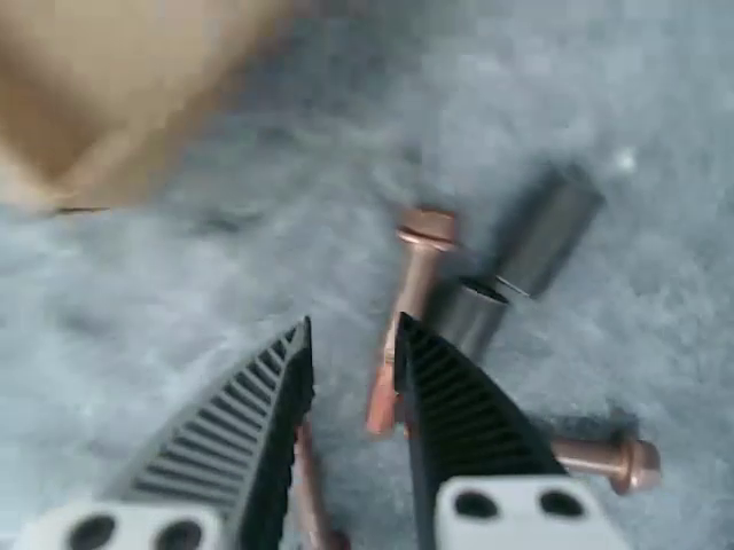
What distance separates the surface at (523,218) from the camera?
Approx. 0.151 meters
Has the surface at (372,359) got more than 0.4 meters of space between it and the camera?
No
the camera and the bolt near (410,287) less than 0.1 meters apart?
No
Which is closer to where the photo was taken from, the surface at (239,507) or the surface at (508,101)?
The surface at (239,507)
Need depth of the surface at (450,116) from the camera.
Approx. 0.148 meters
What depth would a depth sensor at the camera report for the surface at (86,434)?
Approx. 0.170 meters
